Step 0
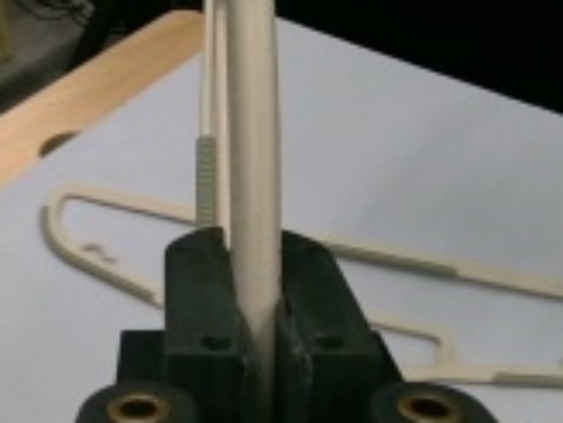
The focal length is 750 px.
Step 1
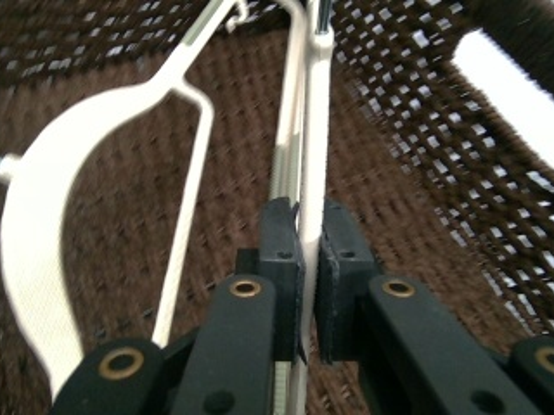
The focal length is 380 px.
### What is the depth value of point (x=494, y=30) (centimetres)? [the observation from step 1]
17.3 centimeters.

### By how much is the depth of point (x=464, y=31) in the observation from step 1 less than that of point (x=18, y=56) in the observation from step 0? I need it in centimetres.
159.6 centimeters.

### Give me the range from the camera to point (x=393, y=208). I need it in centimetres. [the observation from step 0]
53.5 centimeters.

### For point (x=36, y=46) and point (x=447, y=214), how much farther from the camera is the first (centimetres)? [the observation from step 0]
128.8 centimeters.

